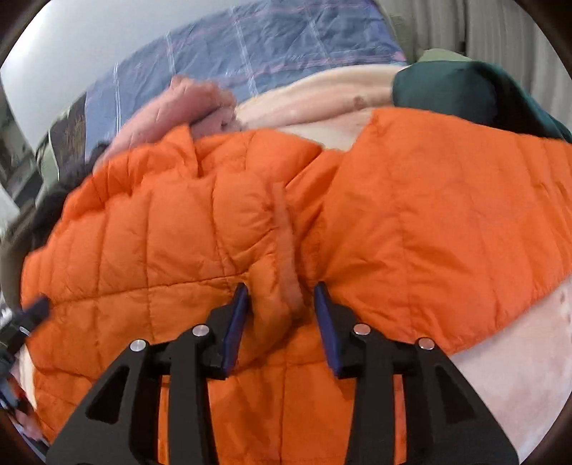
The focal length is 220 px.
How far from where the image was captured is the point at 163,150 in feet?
0.59

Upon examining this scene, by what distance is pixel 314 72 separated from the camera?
2.159 feet

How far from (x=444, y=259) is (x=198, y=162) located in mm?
215

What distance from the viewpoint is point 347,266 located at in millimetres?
107

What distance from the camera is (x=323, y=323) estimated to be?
0.09 m

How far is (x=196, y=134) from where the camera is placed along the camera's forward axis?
231mm

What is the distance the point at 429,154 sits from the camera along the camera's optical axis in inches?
4.27

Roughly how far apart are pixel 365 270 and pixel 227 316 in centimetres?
6.8

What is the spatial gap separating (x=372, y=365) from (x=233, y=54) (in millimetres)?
978

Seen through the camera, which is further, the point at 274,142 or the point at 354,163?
the point at 274,142

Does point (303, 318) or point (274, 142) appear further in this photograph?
point (274, 142)

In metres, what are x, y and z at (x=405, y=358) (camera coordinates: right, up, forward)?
(0.046, -0.047, 0.063)

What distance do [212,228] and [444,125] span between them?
17.9 cm

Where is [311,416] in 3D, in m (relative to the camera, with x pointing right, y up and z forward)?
(0.013, -0.087, 0.076)

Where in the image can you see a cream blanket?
(518, 340)

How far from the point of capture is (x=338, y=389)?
0.08 metres

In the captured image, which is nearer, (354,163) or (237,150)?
(354,163)

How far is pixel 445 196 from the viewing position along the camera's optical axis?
99 millimetres
